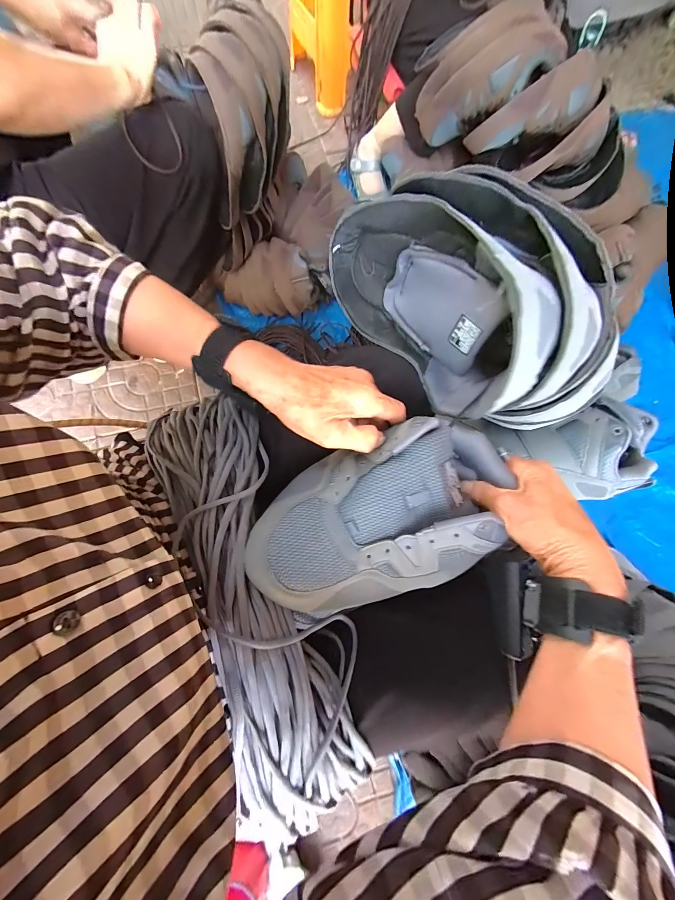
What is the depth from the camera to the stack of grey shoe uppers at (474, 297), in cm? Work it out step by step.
Edge pixels: (332, 286), (614, 286)
Real size parallel to the image plane ≈ 26.5 cm
Apparent size = 614 − 332 = 282 px
Focal length ≈ 310 px
Depth = focal length × real size ÷ apparent size = 310 × 26.5 ÷ 282 = 29.1 cm
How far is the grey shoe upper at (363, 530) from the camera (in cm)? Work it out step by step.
Edge pixels: (248, 577), (505, 463)
Real size parallel to the image plane ≈ 24.0 cm
Apparent size = √((505 − 248)² + (577 − 463)²) = 281 px
Depth = focal length × real size ÷ apparent size = 310 × 24.0 ÷ 281 = 26.5 cm
